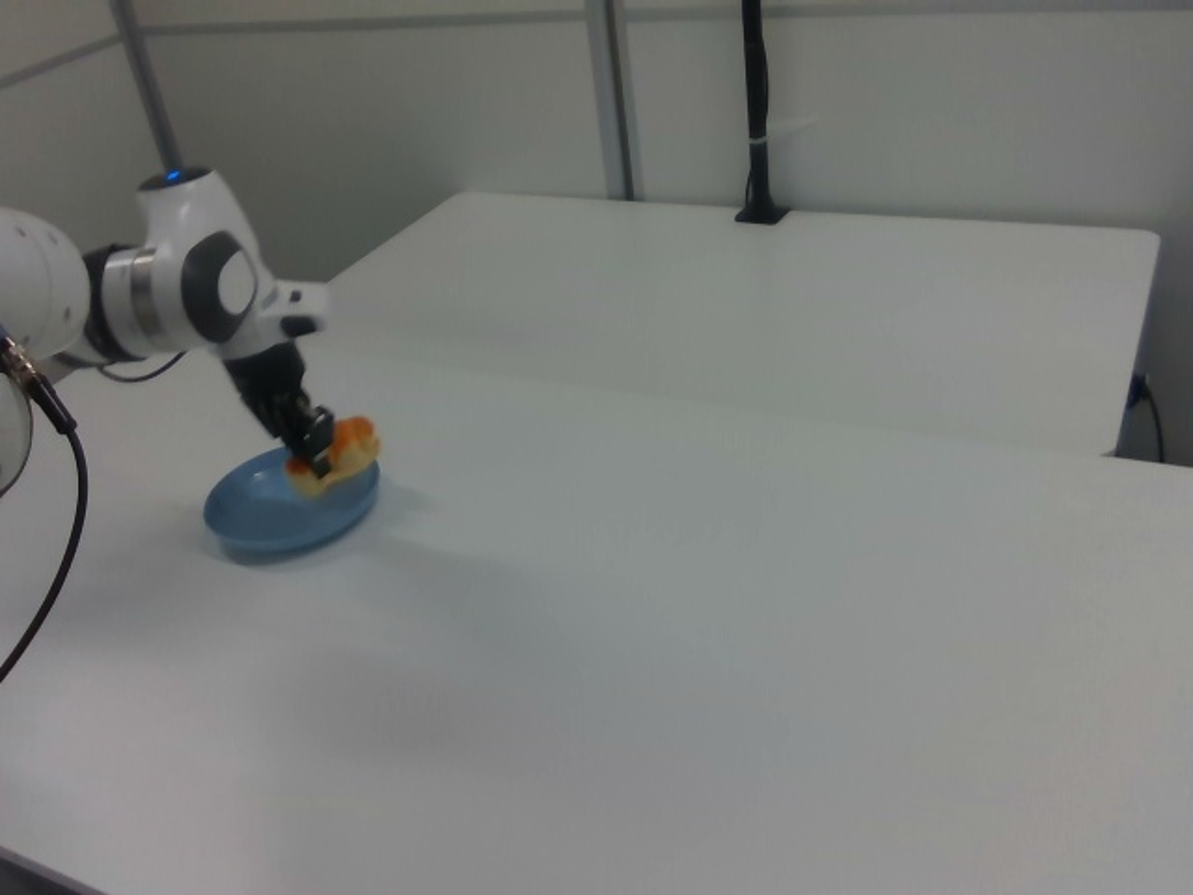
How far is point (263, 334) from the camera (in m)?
1.104
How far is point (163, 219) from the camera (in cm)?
100.3
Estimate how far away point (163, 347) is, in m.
1.003
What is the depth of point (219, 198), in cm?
103.7
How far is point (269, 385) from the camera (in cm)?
114.3
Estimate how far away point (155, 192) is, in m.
1.013
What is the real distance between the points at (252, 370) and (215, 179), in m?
0.191
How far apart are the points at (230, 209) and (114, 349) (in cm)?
16.7
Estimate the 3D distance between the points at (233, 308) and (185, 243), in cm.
6.8
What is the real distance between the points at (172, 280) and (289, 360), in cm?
19.5
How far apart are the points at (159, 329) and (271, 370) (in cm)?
16.4
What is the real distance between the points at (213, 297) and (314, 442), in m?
0.238
